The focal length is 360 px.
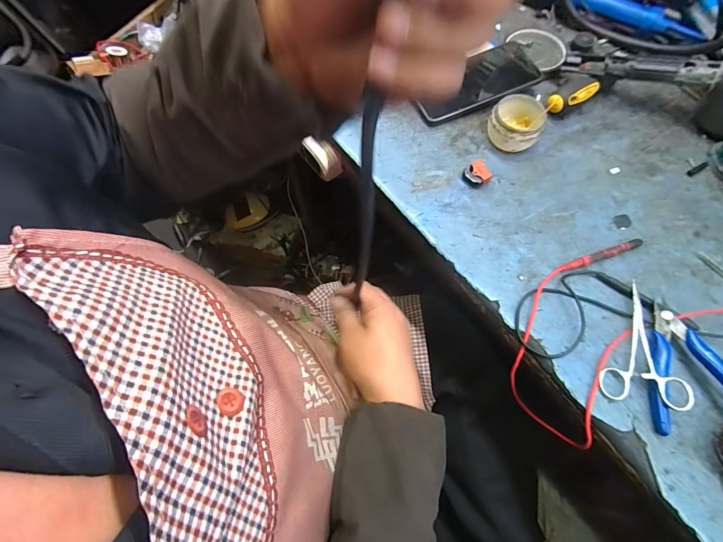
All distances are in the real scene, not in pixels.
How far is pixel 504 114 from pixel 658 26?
0.920 ft

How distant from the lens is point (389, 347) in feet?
1.132

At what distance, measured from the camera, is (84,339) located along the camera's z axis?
0.524 ft

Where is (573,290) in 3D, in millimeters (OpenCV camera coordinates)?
(221, 21, 378)

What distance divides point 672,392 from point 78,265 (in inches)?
18.88

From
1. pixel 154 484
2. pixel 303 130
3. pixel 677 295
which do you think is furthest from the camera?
pixel 677 295

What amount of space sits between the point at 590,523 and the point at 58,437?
0.920 m

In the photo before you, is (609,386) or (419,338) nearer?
(609,386)

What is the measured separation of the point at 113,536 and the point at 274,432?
10.0 cm

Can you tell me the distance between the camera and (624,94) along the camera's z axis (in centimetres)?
49.1

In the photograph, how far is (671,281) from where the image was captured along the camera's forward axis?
0.383 metres

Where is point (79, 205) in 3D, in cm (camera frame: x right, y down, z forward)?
(-17.3, -4.0, 22.2)

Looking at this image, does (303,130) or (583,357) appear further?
(583,357)

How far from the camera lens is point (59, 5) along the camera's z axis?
140.6cm

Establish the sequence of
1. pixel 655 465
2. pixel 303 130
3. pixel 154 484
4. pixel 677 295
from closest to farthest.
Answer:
1. pixel 154 484
2. pixel 303 130
3. pixel 655 465
4. pixel 677 295

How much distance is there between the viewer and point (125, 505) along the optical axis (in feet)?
0.544

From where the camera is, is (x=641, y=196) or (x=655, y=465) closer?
(x=655, y=465)

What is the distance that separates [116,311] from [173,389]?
0.160ft

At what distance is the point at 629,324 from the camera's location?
0.360 m

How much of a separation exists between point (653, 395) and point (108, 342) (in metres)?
0.425

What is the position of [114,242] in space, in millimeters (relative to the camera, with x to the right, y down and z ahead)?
(-152, -18, 224)

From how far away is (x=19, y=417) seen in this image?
14.1cm

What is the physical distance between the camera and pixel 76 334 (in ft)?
0.519
